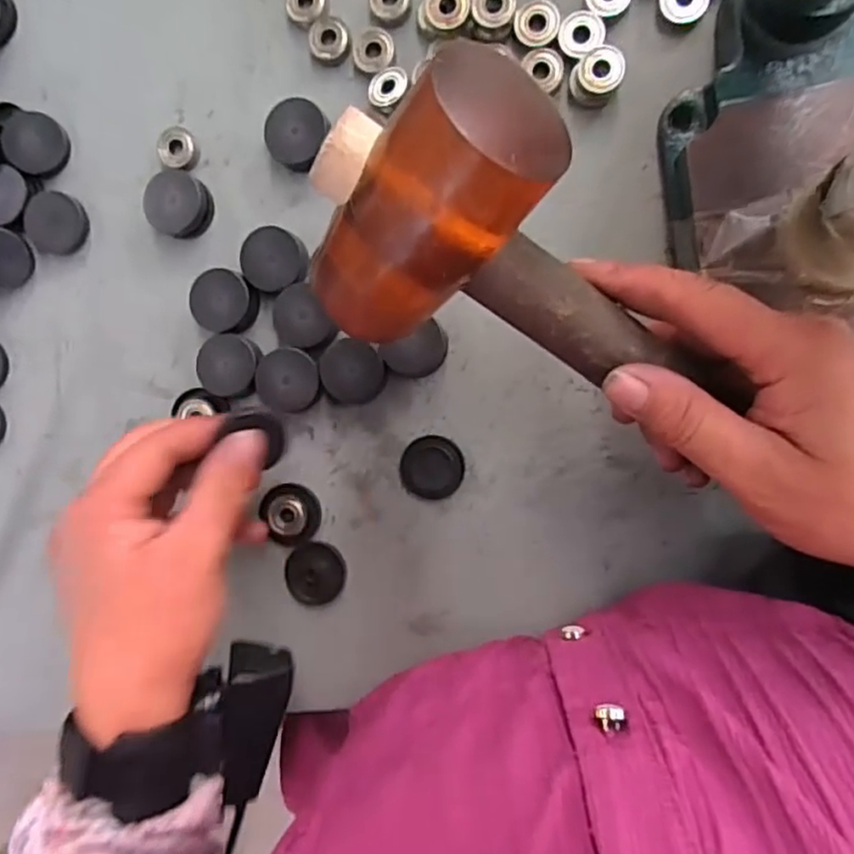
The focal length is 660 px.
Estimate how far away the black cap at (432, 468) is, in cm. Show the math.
Edges: (398, 468), (465, 468)
Physical span ≈ 3.5 cm
Span in the image = 465 − 398 = 67 px
Depth = focal length × physical span / span in the image = 660 × 3.5 / 67 = 34.5 cm
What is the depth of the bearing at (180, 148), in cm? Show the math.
Edges: (178, 126), (178, 169)
Physical span ≈ 2.3 cm
Span in the image = 169 − 126 = 43 px
Depth = focal length × physical span / span in the image = 660 × 2.3 / 43 = 35.3 cm
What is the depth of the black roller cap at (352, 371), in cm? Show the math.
Edges: (351, 338), (351, 406)
Physical span ≈ 3.5 cm
Span in the image = 406 − 338 = 68 px
Depth = focal length × physical span / span in the image = 660 × 3.5 / 68 = 34.0 cm
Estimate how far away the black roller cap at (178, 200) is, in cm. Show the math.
Edges: (142, 204), (214, 204)
Physical span ≈ 3.8 cm
Span in the image = 214 − 142 = 72 px
Depth = focal length × physical span / span in the image = 660 × 3.8 / 72 = 34.8 cm
